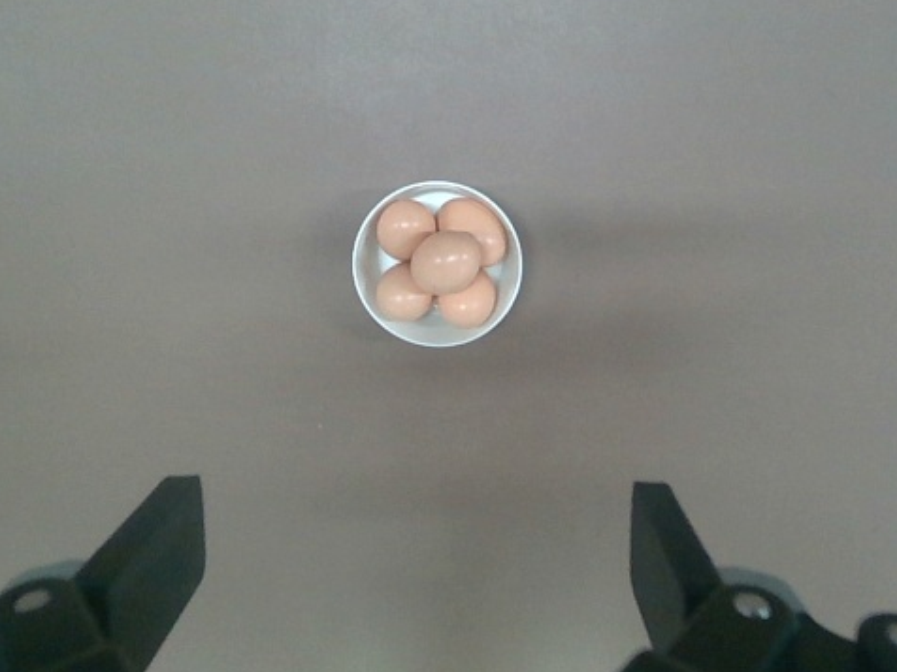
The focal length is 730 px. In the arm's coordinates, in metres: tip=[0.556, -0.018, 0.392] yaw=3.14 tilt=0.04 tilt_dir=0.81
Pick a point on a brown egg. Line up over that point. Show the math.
Brown egg: pixel (460, 213)
Spot straight below the gripper: (466, 247)
Offset right in the picture ≈ -0.004 m
Offset up in the picture ≈ 0.022 m
Picture right, in the arm's axes = (cos(yaw), sin(yaw)) = (cos(3.14), sin(3.14)) = (-1.000, 0.002)
Picture up, in the arm's axes = (-sin(yaw), cos(yaw)) = (-0.002, -1.000)
Move = offset right * picture right + offset up * picture up = -0.004 * (-1.000, 0.002) + 0.022 * (-0.002, -1.000) = (0.004, -0.022) m
Goal = tip + move = (0.556, -0.018) + (0.004, -0.022) = (0.560, -0.040) m
Length of the move = sqrt(0.004^2 + (-0.022)^2) = 0.022 m
Lined up to begin with (within 0.02 m)? 0.022 >= 0.02, so no
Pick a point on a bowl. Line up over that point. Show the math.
Bowl: pixel (432, 330)
Spot straight below the gripper: (466, 247)
Offset right in the picture ≈ -0.026 m
Offset up in the picture ≈ -0.062 m
Picture right, in the arm's axes = (cos(yaw), sin(yaw)) = (cos(3.14), sin(3.14)) = (-1.000, 0.002)
Picture up, in the arm's axes = (-sin(yaw), cos(yaw)) = (-0.002, -1.000)
Move = offset right * picture right + offset up * picture up = -0.026 * (-1.000, 0.002) + (-0.062) * (-0.002, -1.000) = (0.026, 0.062) m
Goal = tip + move = (0.556, -0.018) + (0.026, 0.062) = (0.582, 0.044) m
Length of the move = sqrt(0.026^2 + 0.062^2) = 0.067 m
Lined up to begin with (within 0.02 m)? 0.067 >= 0.02, so no
